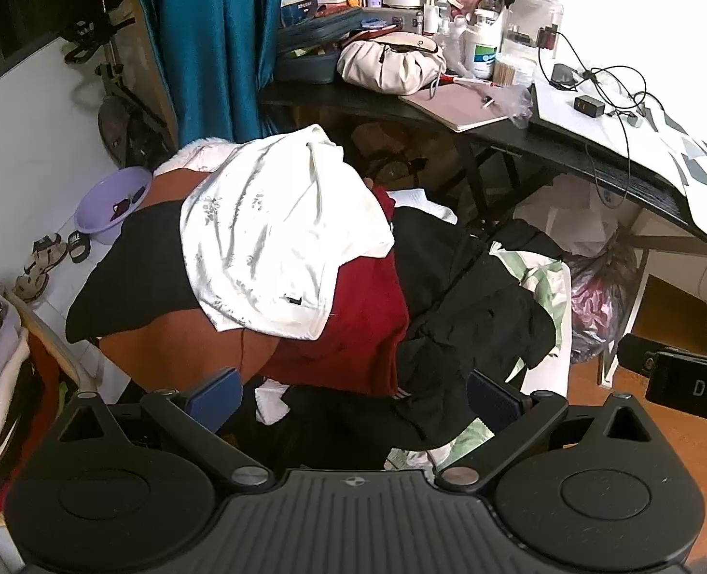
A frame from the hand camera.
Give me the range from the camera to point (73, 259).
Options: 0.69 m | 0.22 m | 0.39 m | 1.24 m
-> 1.24 m
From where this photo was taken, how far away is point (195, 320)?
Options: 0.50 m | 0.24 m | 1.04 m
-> 0.50 m
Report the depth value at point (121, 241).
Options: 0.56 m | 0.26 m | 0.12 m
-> 0.56 m
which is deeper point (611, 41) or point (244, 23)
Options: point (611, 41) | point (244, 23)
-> point (611, 41)
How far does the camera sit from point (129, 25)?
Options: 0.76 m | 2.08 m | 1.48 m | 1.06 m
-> 1.06 m
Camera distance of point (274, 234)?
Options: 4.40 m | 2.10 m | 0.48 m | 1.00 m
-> 0.48 m
